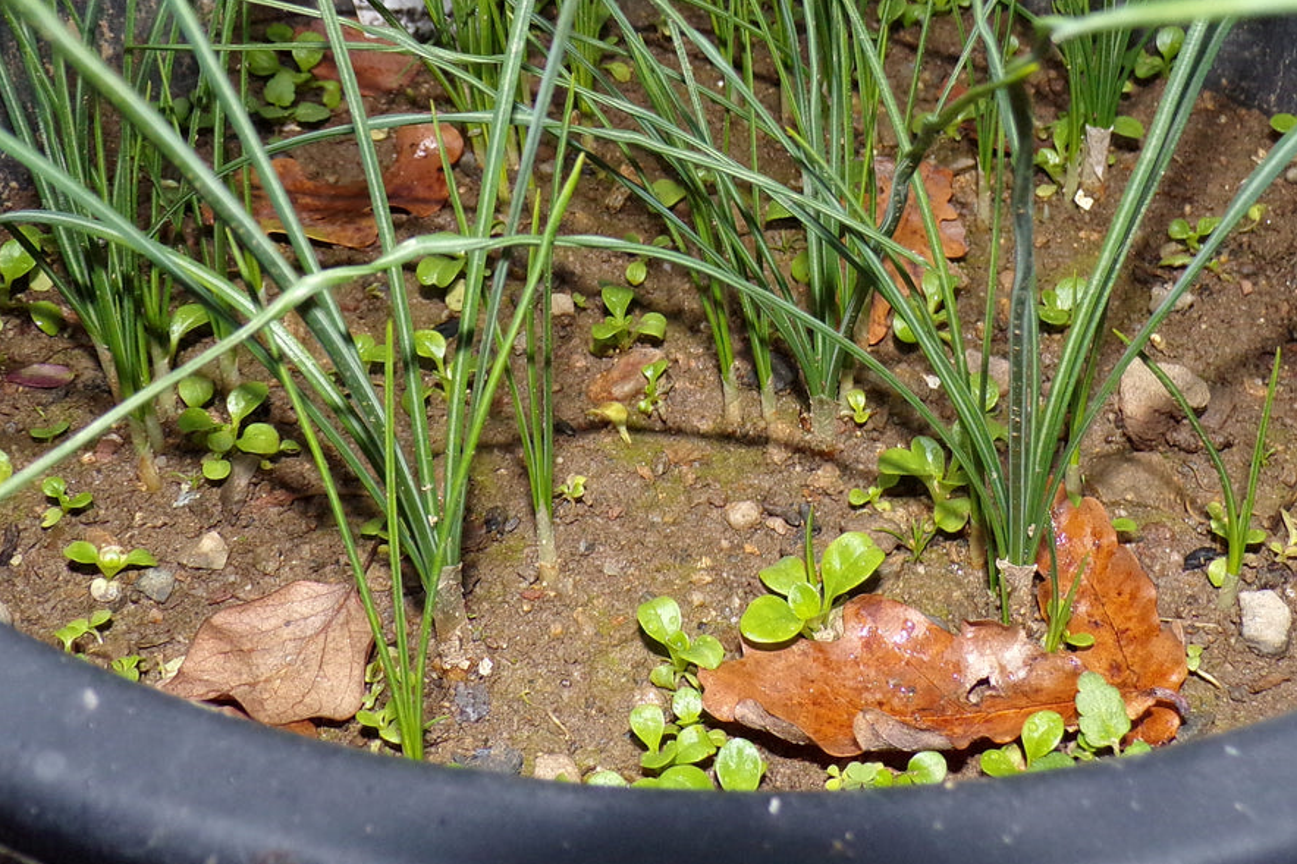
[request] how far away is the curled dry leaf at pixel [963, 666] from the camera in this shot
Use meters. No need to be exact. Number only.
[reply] 0.37
